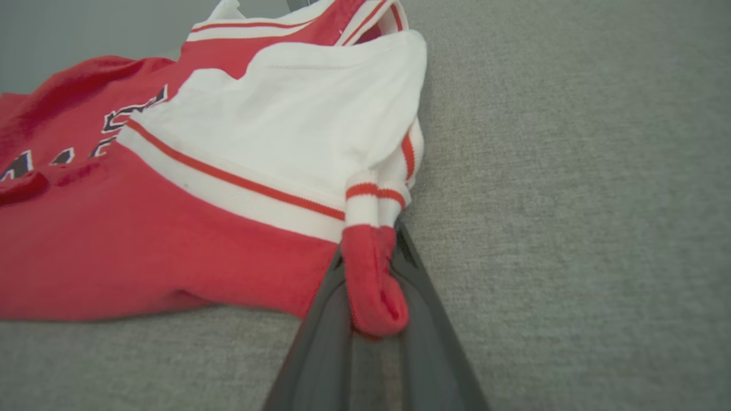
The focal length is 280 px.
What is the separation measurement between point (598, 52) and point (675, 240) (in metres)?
0.104

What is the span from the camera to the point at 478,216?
0.097 m

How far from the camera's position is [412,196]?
0.107m

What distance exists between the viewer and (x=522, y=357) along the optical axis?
0.073 meters

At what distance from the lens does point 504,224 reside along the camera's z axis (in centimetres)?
9.4

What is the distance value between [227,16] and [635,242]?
0.311m

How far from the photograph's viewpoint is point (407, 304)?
0.067 meters

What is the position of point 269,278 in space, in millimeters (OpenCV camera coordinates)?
(-31, 24, 92)

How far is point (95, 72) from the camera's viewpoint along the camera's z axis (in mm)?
212

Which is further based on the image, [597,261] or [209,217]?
[209,217]

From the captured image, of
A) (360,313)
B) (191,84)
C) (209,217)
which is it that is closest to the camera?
(360,313)

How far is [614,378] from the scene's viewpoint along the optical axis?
0.219ft

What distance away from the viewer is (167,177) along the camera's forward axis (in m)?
0.116

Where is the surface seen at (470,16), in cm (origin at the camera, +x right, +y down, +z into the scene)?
(7.0, -12.5, 18.4)

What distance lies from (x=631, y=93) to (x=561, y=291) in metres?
0.098

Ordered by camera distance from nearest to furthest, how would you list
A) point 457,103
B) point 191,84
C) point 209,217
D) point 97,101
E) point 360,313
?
point 360,313, point 209,217, point 457,103, point 191,84, point 97,101

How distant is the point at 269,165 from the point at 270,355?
67 millimetres

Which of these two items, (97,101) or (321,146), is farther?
(97,101)

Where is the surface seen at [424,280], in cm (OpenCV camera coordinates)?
(1.5, 2.0, 7.2)

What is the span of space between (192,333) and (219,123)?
8.8 cm

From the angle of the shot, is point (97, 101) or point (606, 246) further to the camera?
point (97, 101)

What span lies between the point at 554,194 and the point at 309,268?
0.285ft

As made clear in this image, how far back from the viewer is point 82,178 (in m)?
0.144
